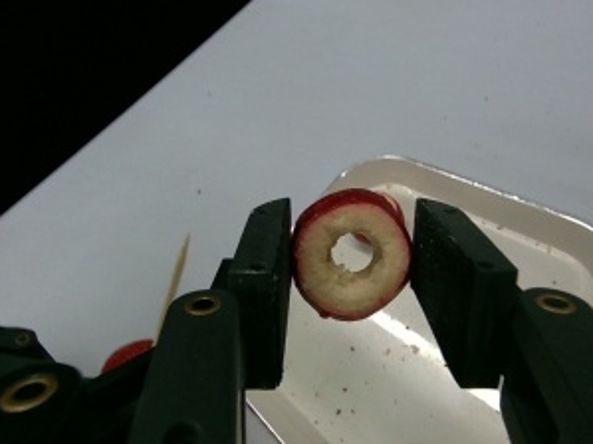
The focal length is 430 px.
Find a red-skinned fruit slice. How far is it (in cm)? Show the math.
Position in the image: (344, 294)
Edge pixels: (352, 189), (352, 320)
Size in pixels = 320 - 189 = 131 px
Actual size ≈ 2.5 cm
Depth = focal length × actual size / size in pixels = 430 × 2.5 / 131 = 8.2 cm
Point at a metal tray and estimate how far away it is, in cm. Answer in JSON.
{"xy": [367, 389], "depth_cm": 19.0}
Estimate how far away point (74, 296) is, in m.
0.32
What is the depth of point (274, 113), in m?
0.36
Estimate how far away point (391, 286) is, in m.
0.08
